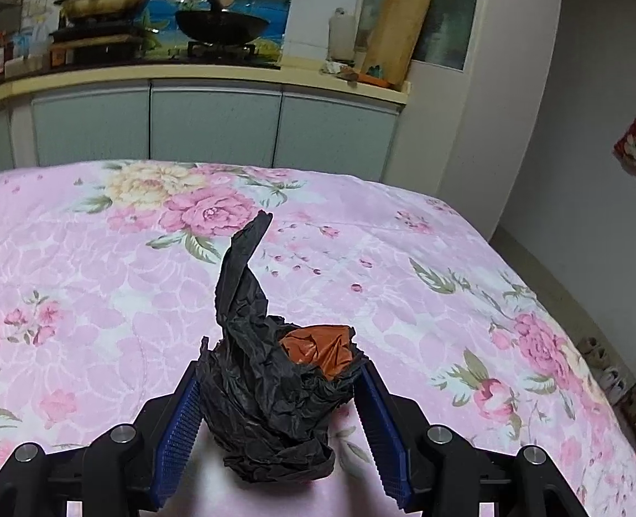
Please tell me the depth of the orange scrap at (316, 350) as seen from the camera. I need it in m. -> 0.102 m
Distance from the kitchen counter at (167, 74) to the orange scrap at (316, 350) (m)? -> 0.905 m
camera to the crumpled black plastic bag at (267, 400) distance pls
I need it in m. -> 0.082 m
Give the depth of the kitchen counter at (167, 74) relative to the camera. I need it in m. -> 0.739 m
How far does the spot at (519, 42) lie from the point of view of this shot (m)? -> 0.659 m
distance camera the pink floral tablecloth at (57, 278)
I need it in m. -> 0.171 m
From the camera's point of view, is the spot at (285, 98) more than 0.42 m away? -> yes
